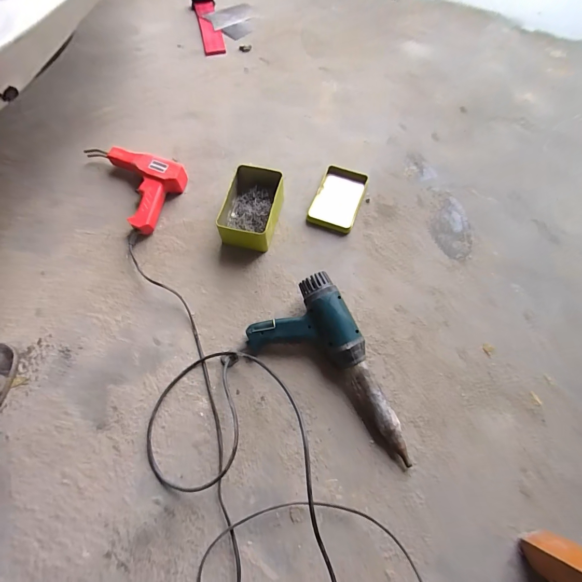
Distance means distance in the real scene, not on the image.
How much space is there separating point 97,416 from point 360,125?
0.750 meters

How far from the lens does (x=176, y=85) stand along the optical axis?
786mm

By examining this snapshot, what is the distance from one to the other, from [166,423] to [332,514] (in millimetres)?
268

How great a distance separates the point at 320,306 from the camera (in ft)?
1.621

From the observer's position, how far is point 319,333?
49.9 cm

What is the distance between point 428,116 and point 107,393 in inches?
33.36

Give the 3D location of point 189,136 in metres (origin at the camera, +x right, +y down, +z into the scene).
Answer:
(-0.220, -0.334, 0.710)

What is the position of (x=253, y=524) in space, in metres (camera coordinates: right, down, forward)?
(-0.049, 0.310, 0.435)

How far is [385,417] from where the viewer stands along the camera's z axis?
462mm

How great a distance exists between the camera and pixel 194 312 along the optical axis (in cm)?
56.3

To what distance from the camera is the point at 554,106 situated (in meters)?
0.753

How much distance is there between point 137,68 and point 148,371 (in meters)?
0.751

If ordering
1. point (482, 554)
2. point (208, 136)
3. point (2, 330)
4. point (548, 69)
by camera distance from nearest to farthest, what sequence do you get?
point (482, 554), point (2, 330), point (208, 136), point (548, 69)

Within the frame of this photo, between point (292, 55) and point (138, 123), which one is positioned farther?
point (292, 55)

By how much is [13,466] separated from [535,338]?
821mm

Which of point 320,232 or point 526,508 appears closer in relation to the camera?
point 526,508

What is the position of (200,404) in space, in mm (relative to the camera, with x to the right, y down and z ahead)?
(-138, 173, 500)

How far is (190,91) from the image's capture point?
775 mm

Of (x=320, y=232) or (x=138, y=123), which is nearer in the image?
(x=320, y=232)

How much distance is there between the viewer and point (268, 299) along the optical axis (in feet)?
1.880

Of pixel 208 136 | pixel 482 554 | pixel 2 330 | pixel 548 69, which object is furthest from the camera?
pixel 548 69

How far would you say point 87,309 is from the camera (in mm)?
565

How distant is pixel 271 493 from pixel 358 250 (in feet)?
1.363
